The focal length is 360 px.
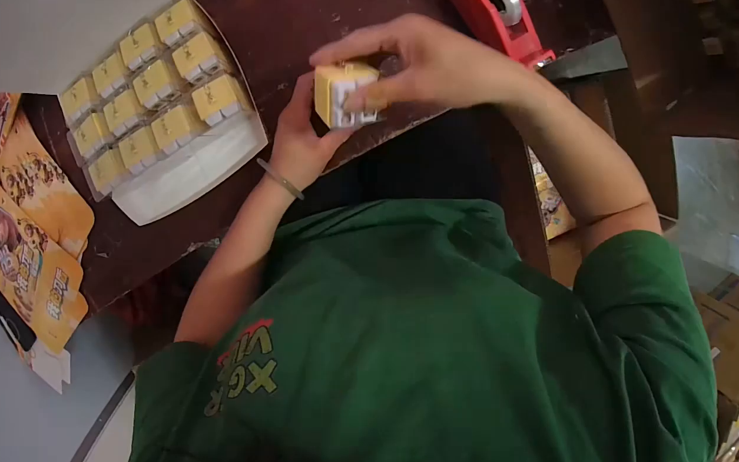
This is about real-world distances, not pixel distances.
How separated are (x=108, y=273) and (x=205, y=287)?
0.754ft

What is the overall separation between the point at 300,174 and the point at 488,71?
0.216m

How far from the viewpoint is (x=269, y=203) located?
1.219 ft

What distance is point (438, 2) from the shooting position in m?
0.387

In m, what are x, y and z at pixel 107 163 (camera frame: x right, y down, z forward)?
(-0.293, -0.069, 0.320)

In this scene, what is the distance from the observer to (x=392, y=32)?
229 mm

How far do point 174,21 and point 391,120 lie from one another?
10.83 inches

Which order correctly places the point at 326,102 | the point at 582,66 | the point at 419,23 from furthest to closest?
the point at 582,66
the point at 326,102
the point at 419,23

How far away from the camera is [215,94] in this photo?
317mm

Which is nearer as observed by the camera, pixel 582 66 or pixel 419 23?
pixel 419 23

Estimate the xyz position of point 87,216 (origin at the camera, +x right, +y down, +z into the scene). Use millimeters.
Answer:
(-415, -13, 412)

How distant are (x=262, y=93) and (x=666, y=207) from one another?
0.898m

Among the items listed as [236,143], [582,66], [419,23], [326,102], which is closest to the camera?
[419,23]

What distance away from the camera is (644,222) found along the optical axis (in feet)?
0.919

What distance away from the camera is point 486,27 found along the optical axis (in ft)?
1.152

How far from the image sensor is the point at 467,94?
0.234m

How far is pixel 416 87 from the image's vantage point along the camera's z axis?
23.6 cm

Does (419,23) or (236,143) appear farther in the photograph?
(236,143)

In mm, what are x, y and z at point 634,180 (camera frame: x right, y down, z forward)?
(257, -45, 280)

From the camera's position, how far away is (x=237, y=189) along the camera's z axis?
40.5 cm

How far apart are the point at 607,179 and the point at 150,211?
0.503 meters

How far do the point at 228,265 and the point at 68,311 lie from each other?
373 millimetres
